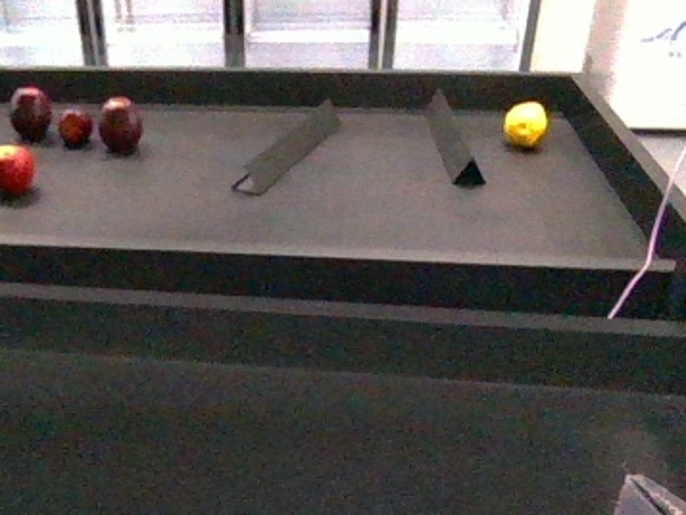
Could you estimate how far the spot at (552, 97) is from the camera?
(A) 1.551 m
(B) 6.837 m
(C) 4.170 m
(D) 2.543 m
A
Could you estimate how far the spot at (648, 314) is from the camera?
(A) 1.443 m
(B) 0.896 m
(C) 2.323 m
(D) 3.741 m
B
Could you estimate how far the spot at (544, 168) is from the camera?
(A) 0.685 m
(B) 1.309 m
B
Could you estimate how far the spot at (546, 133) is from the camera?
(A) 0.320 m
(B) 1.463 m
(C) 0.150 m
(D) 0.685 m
B
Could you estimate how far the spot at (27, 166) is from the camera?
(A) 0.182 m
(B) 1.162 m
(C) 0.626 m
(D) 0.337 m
B
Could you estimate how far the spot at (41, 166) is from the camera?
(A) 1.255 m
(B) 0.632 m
A
